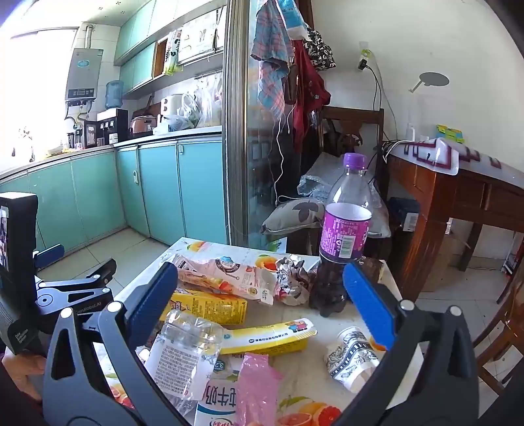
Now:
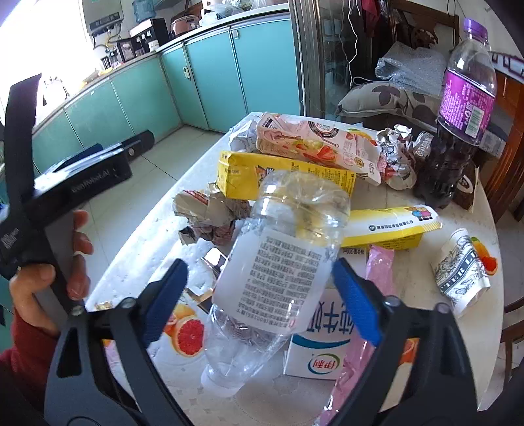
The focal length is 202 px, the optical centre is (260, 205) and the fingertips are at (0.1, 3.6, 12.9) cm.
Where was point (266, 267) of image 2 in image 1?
[166, 360]
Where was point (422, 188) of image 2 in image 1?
[315, 301]
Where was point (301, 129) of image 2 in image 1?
[208, 267]
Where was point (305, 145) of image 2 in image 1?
[209, 281]
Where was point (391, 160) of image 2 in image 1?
[283, 285]
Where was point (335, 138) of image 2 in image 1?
[236, 272]
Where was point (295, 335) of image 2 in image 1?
[198, 405]
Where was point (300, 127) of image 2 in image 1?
[208, 266]
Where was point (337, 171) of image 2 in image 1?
[229, 302]
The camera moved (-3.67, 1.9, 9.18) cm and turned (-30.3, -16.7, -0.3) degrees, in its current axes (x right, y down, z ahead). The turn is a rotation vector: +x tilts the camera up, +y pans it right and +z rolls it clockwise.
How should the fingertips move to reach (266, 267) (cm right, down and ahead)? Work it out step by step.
Same point in image 1: (166, 360)
Lens distortion: too large to triangulate
Estimated depth: about 9.2 cm
Right of the camera: about 0.3 cm
Down from the camera: about 3.0 cm
Offset = (right, down, depth) - fingertips = (0.3, 3.0, 9.2) - (0.1, 3.6, 12.9) = (0.2, -0.6, -3.7) cm
Is that point where the fingertips would close? maybe
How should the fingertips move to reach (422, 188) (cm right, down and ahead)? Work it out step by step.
Same point in image 1: (315, 301)
Lens distortion: too large to triangulate
Estimated depth: about 19.9 cm
Right of the camera: about 21.0 cm
Down from the camera: about -2.2 cm
Offset = (right, down, depth) - fingertips = (21.0, -2.2, 19.9) - (0.1, 3.6, 12.9) = (20.9, -5.8, 7.0) cm
Is that point where the fingertips would close? no
